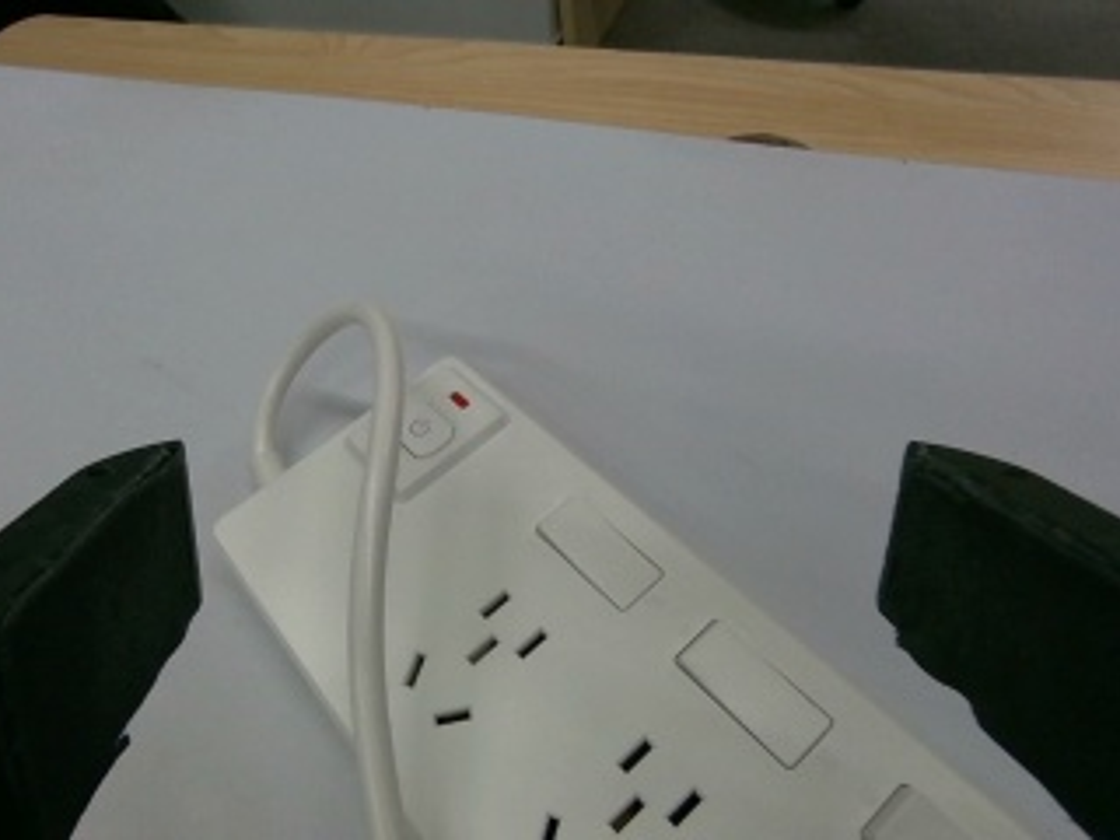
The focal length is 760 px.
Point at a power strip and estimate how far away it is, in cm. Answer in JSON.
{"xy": [614, 708], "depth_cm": 15.7}
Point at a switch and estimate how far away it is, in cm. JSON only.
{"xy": [733, 673], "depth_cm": 15.7}
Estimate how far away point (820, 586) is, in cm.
19.0
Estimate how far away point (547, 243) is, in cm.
28.4
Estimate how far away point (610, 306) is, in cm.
25.9
